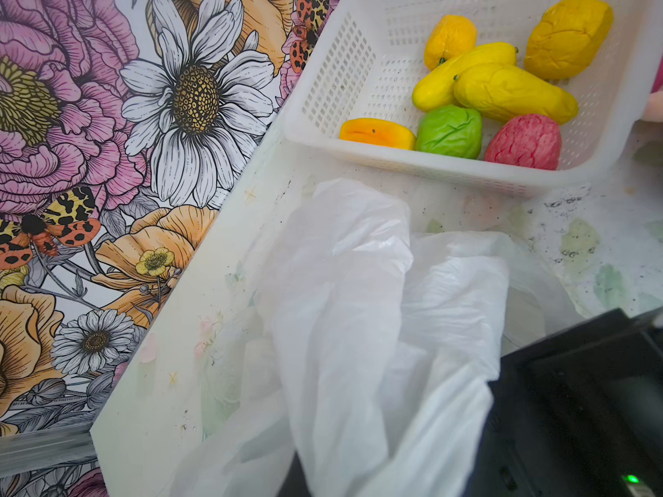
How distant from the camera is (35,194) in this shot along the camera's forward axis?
0.382 meters

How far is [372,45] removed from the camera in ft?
1.463

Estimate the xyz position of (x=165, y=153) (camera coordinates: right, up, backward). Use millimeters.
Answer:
(-283, 152, -472)

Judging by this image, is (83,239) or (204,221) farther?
(204,221)

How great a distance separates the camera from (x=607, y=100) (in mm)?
229

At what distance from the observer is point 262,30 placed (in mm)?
499

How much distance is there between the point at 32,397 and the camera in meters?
0.487

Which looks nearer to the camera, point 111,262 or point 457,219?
point 457,219

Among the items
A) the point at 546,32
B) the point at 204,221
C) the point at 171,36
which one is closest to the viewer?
the point at 546,32

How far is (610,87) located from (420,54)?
0.867ft

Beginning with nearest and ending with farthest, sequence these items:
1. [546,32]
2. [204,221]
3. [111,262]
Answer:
[546,32]
[111,262]
[204,221]

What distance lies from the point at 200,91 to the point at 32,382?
53.9 cm

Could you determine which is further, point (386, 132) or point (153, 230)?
point (153, 230)

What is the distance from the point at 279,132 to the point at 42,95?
0.330m

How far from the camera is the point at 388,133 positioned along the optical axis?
0.362 meters

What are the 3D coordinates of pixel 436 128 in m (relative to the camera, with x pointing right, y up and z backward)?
(0.117, 0.126, -0.309)

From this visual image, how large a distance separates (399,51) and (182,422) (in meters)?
0.655

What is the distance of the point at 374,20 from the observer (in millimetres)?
417

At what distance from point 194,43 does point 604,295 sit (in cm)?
61.0

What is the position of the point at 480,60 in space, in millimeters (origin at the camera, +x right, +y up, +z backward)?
(177, 210, -326)

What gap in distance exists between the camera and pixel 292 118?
384 millimetres

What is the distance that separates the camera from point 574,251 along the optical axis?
28.2cm

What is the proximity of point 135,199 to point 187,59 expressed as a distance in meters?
0.231
